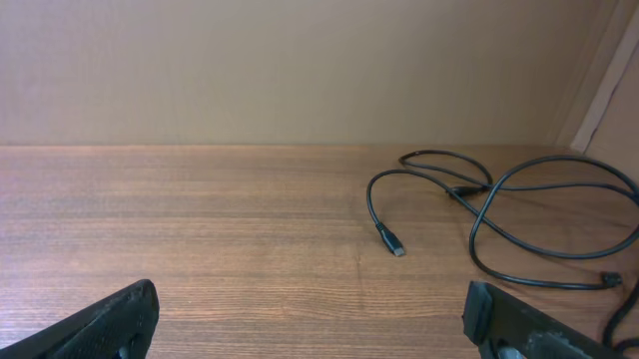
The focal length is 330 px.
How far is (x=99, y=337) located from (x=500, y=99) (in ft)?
2.215

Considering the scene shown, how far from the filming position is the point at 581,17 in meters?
0.527

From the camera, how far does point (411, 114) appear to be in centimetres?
60.2

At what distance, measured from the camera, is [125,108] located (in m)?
0.574

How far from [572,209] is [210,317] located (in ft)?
1.574

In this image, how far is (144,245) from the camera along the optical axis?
1.191ft

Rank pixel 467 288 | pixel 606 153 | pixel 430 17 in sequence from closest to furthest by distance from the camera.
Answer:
pixel 467 288 → pixel 430 17 → pixel 606 153

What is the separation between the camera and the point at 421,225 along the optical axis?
40.6cm

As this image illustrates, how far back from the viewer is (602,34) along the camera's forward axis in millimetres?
541

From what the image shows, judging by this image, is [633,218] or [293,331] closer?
[293,331]

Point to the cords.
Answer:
(481,218)

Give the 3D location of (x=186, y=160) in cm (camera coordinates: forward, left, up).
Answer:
(55.4, 22.3, 3.2)

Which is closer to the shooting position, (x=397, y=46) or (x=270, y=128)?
(x=397, y=46)

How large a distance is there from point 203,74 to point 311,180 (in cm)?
26.5

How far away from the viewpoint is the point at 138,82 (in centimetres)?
55.3

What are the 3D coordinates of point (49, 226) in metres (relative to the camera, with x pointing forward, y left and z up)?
(0.388, 0.323, -0.059)

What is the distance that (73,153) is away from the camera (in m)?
0.569

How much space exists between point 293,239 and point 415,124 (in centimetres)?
36.2
